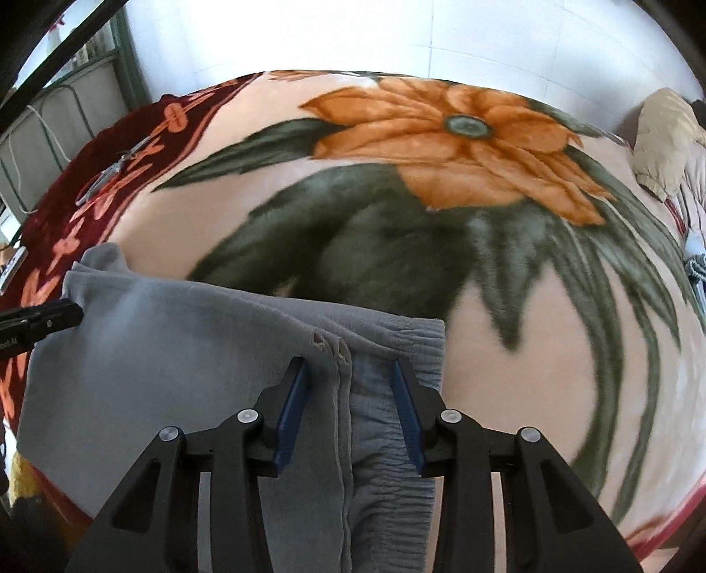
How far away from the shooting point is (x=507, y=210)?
0.192m

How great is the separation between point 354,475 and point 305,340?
6.3cm

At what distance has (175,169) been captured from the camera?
29.1cm

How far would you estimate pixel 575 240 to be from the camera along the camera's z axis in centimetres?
17.3

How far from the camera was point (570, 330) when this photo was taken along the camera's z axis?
12.8cm

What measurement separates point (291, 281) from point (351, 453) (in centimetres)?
10.1

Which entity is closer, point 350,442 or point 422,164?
point 350,442

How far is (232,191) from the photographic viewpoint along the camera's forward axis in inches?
8.89

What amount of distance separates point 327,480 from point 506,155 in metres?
0.391

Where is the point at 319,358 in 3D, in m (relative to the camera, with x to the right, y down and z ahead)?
(-0.014, 0.025, 0.108)

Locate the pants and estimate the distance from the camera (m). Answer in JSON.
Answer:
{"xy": [177, 344], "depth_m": 0.122}

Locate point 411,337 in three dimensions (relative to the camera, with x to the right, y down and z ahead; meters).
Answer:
(0.026, 0.018, 0.118)

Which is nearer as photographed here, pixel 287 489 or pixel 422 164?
pixel 287 489

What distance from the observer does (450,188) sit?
20.8 cm

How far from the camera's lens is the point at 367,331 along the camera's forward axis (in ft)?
0.387

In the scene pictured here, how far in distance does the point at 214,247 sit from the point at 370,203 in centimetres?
12.2

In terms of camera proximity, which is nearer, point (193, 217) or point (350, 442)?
point (350, 442)

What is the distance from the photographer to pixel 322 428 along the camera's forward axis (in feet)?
0.339
